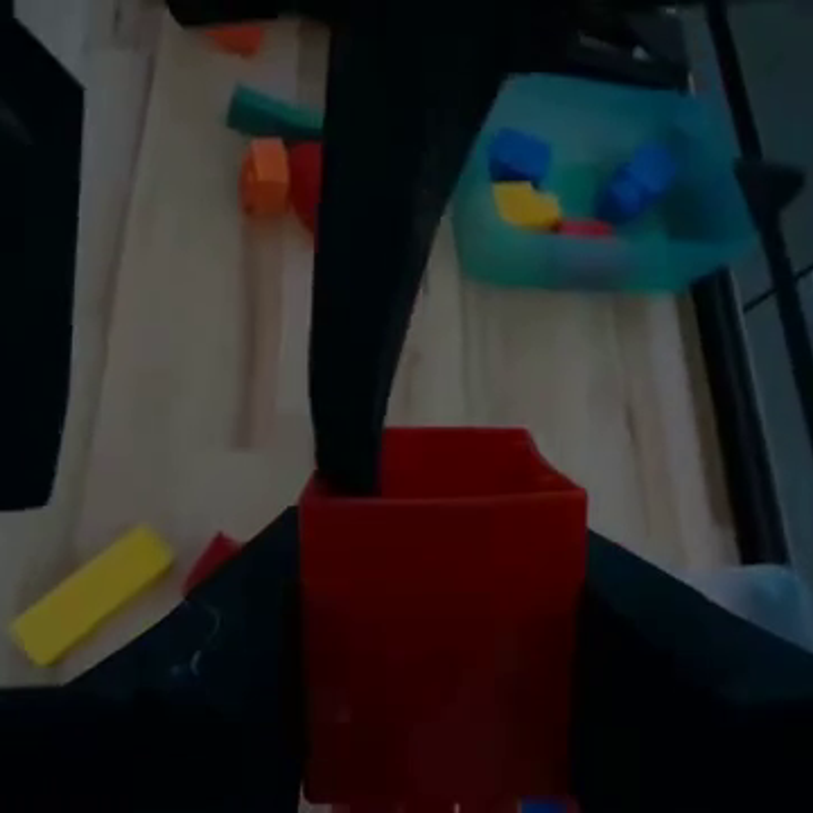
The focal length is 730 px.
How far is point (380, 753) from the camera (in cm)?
8.5
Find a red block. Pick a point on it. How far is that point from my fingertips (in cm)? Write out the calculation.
Where the fingertips would meet: pixel (430, 534), depth: about 10.9 cm
Red block: pixel (441, 592), depth: about 8.0 cm
Forward = object depth - fingertip depth = 8.0 - 10.9 = -2.9 cm
Right of the fingertips: about -0.2 cm
Down from the fingertips: about 0.2 cm
Total distance = sqrt(forward^2 + right^2 + down^2) = sqrt((-2.9)^2 + (-0.2)^2 + 0.2^2) = 2.9 cm
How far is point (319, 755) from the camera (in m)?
0.084
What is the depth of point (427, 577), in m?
0.080
